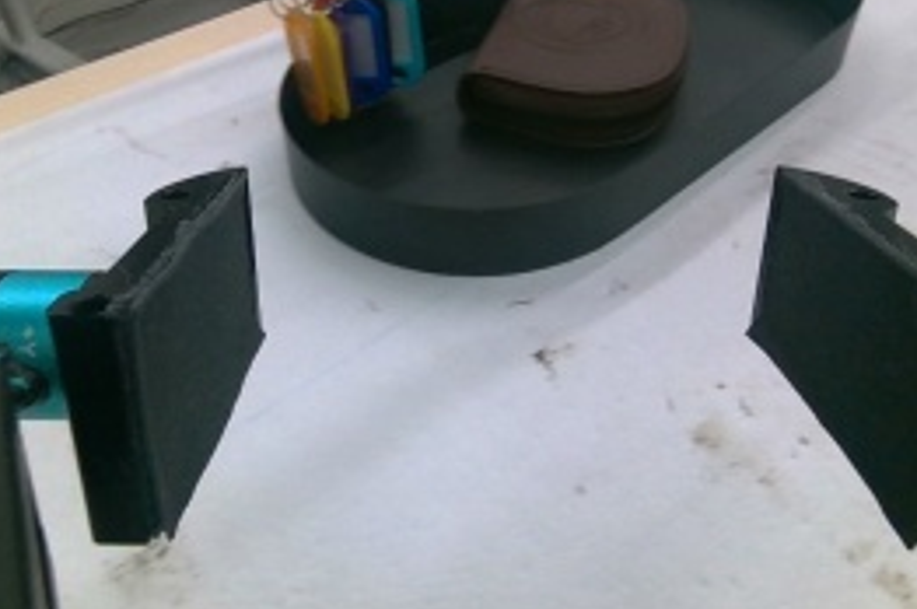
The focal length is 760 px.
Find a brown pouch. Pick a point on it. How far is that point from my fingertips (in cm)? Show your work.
Where the fingertips would meet: at (506, 260), depth ~ 11.4 cm
Brown pouch: at (572, 78), depth ~ 29.8 cm
Forward = object depth - fingertip depth = 29.8 - 11.4 = 18.4 cm
Right of the fingertips ~ 4.2 cm
Down from the fingertips ~ -5.9 cm
Total distance = sqrt(forward**2 + right**2 + down**2) = sqrt(18.4**2 + 4.2**2 + (-5.9)**2) = 19.8 cm
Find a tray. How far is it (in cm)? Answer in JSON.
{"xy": [439, 208], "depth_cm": 23.8}
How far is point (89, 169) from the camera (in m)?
0.31
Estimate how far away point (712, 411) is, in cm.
21.3
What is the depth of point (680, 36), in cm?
32.1
